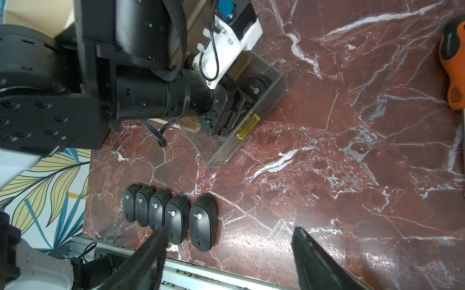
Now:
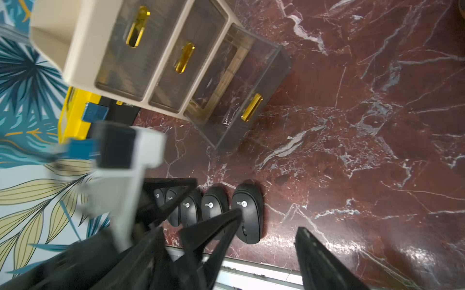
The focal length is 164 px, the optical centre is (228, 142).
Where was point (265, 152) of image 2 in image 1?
[256, 166]
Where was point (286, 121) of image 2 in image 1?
[278, 138]
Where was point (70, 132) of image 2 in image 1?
hidden
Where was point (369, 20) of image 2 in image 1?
[362, 52]
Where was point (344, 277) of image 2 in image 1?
on the gripper
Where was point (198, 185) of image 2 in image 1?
[185, 193]
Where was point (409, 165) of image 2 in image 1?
[388, 193]
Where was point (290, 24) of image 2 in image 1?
[288, 43]
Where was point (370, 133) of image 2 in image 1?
[356, 158]
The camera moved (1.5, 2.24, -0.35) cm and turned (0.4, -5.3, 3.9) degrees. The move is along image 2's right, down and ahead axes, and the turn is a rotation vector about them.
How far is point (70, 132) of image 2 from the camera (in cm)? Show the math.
In image 1: hidden, so can't triangulate
Depth by eye ≈ 52.5 cm
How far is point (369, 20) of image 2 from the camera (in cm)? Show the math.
In image 1: (362, 52)
Lens distortion: small, but non-square pixels can throw off triangulation
Depth by eye ≈ 23.9 cm
